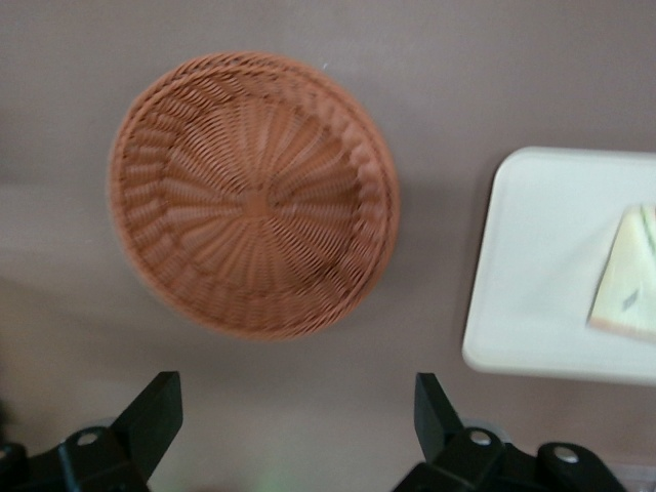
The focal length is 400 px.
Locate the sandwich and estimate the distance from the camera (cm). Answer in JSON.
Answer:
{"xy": [628, 278], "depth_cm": 44.4}

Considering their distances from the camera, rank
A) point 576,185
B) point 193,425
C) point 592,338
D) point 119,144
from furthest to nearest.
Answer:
1. point 193,425
2. point 592,338
3. point 576,185
4. point 119,144

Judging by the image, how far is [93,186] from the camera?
0.454 meters

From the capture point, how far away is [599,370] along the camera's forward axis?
493 millimetres

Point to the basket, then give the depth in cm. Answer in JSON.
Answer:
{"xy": [251, 194], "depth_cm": 43.7}

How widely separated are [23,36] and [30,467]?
474mm

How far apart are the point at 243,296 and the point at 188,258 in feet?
0.254

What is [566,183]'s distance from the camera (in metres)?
0.419

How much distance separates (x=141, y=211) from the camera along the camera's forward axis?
423 mm

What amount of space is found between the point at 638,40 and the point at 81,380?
76.1 centimetres

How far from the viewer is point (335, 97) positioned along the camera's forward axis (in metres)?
0.356

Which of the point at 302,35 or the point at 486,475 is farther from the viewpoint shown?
the point at 302,35

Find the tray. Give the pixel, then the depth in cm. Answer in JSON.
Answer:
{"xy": [542, 255], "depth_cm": 44.8}

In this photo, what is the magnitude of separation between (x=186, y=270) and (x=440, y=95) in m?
0.335

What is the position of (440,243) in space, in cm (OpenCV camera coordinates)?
(12.5, -0.9, 45.3)

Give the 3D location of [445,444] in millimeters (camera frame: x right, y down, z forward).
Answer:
(32, 54, 111)

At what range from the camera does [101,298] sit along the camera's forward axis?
50.5 centimetres

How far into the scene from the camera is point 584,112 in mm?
397

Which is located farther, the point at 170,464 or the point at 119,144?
the point at 170,464

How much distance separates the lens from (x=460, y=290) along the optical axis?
1.545 ft
